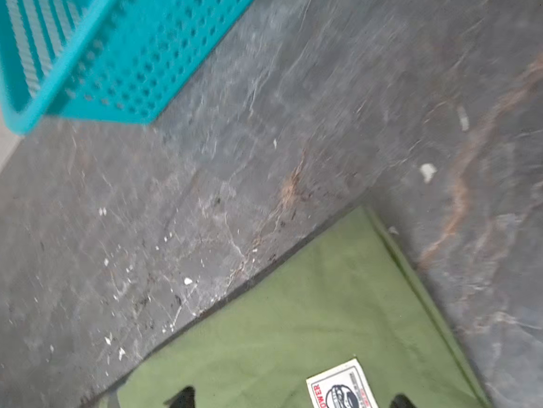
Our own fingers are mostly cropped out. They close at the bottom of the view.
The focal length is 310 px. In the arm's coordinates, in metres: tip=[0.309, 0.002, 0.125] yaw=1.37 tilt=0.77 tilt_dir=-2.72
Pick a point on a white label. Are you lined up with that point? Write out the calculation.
White label: pixel (345, 402)
Where the gripper would land if it went straight down: (382, 338)
Offset right in the image: about -0.025 m
Offset up in the image: about -0.039 m
Image right, in the arm's axes = (cos(yaw), sin(yaw)) = (cos(1.37), sin(1.37)) = (0.199, 0.980)
Image up, in the arm's axes = (-sin(yaw), cos(yaw)) = (-0.980, 0.199)
Move = offset right * image right + offset up * image up = -0.025 * (0.199, 0.980) + (-0.039) * (-0.980, 0.199) = (0.033, -0.032) m
Goal = tip + move = (0.309, 0.002) + (0.033, -0.032) = (0.342, -0.030) m
Distance to move = sqrt(0.033^2 + (-0.032)^2) = 0.046 m
Lined up (within 0.02 m)? 0.046 >= 0.02, so no
